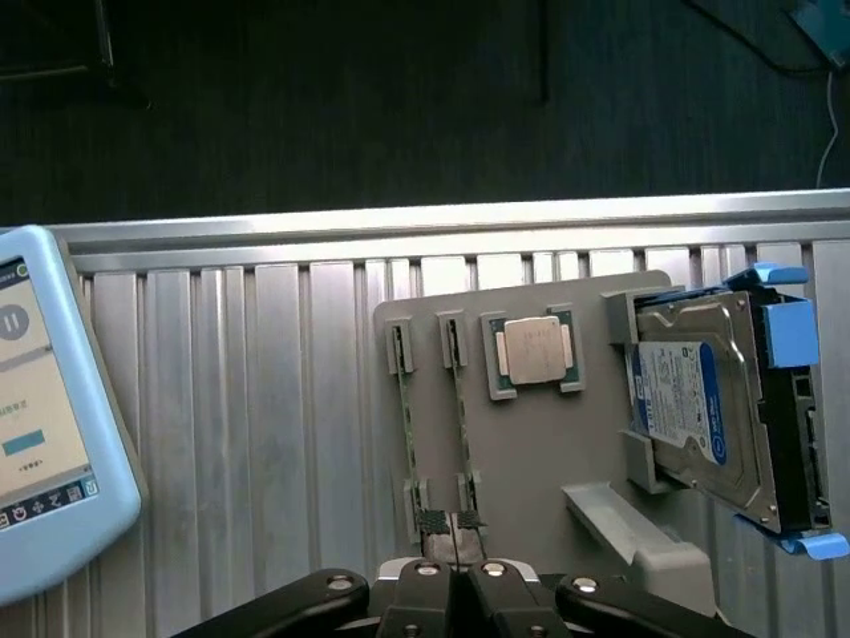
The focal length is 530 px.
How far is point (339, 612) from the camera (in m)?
0.09
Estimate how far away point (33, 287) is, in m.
0.34
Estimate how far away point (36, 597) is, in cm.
36.8
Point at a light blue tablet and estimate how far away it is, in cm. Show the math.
Position in the image: (72, 485)
Edge pixels: (73, 269), (73, 572)
Size in pixels = 572 - 269 = 303 px
True size: about 19.7 cm
Distance from the camera = focal length * true size / size in pixels = 530 * 19.7 / 303 = 34.5 cm
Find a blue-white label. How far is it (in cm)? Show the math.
Position in the image: (674, 372)
Edge pixels: (668, 341), (681, 447)
Size in pixels = sqrt((681 - 668)^2 + (447 - 341)^2) = 107 px
True size: about 5.8 cm
Distance from the camera = focal length * true size / size in pixels = 530 * 5.8 / 107 = 28.7 cm
